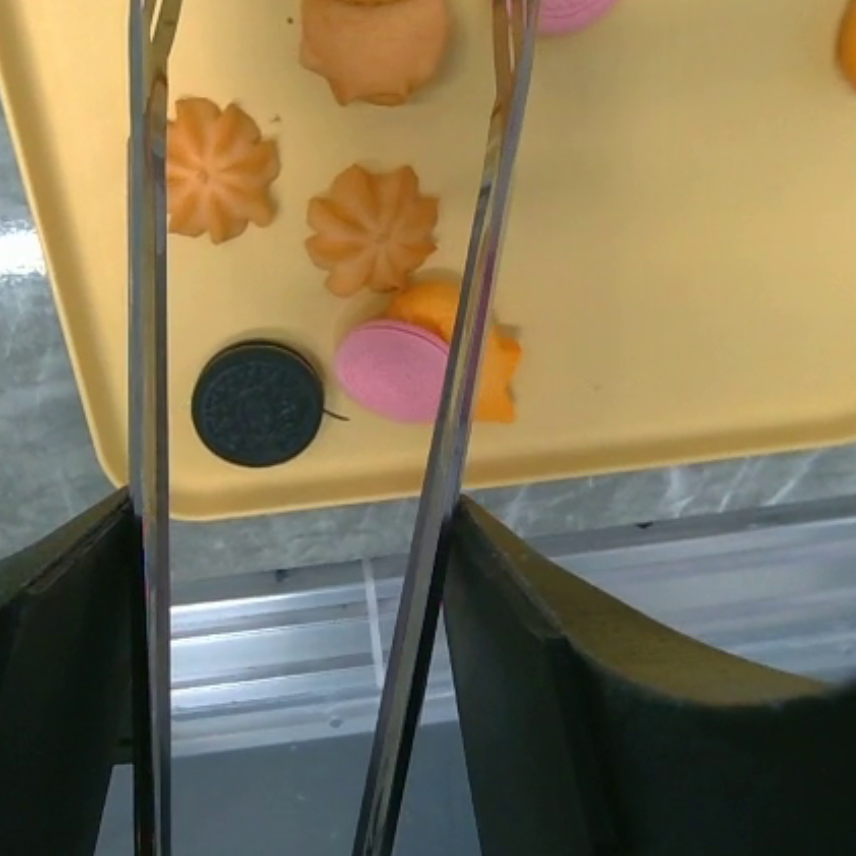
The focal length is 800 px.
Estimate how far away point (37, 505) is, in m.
0.303
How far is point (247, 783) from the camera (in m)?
0.383
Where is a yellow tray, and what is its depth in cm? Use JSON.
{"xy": [739, 265], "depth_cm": 27.3}
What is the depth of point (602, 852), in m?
0.067
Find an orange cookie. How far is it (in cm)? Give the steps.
Location: (377, 51)
Endpoints: (301, 44), (444, 44)
Size in the image = 444 - 301 = 143 px
True size ≈ 3.9 cm
Distance = focal length · true size / size in the image = 800 · 3.9 / 143 = 21.8 cm
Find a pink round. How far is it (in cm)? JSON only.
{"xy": [391, 364], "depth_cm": 26.2}
